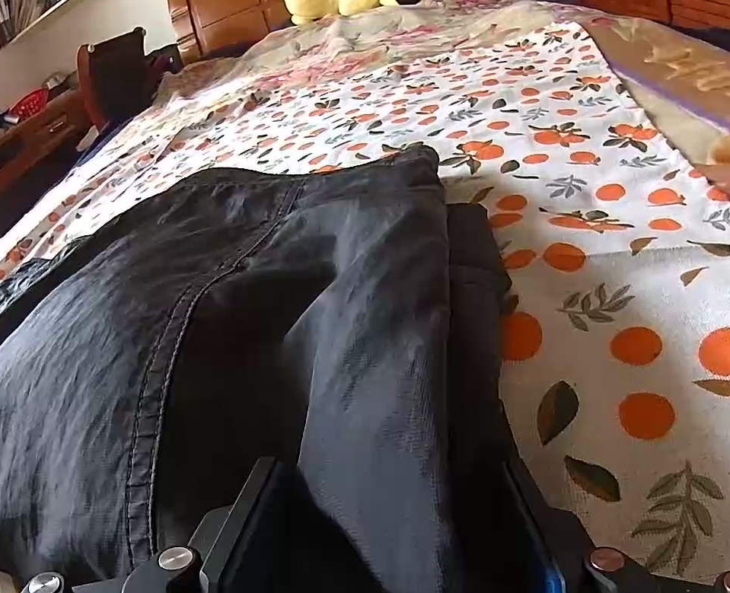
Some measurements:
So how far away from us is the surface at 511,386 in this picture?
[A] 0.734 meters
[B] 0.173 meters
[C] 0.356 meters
B
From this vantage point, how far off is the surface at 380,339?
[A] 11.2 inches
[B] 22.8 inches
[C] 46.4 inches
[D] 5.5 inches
D
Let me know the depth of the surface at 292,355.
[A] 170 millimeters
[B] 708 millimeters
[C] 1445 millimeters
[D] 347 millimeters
A
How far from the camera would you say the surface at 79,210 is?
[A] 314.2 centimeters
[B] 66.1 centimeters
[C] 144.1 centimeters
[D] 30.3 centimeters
B
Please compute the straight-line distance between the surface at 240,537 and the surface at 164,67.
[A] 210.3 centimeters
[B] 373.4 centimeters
A
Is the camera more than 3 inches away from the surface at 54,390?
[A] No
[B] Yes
B
